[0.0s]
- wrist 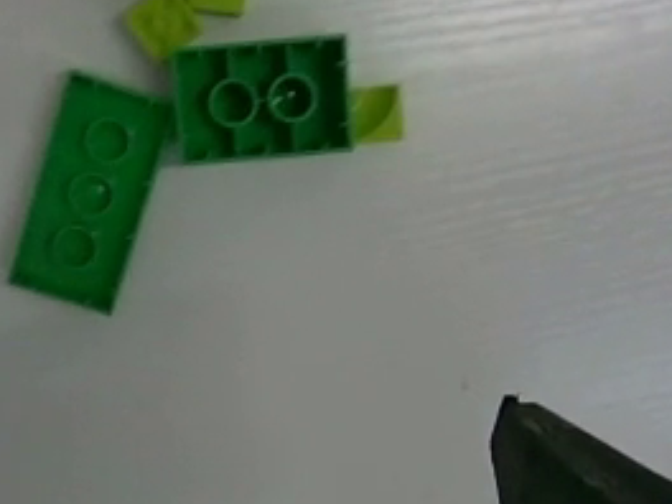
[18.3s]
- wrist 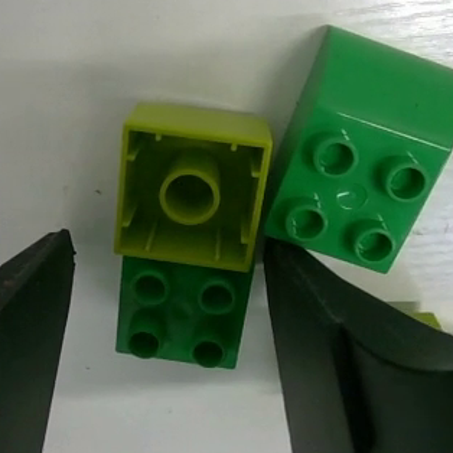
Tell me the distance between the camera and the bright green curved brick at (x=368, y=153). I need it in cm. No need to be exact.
12
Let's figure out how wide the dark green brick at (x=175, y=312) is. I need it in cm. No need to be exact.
3
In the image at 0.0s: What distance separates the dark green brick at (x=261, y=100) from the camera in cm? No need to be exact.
27
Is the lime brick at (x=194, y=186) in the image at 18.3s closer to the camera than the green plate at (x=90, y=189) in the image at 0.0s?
Yep.
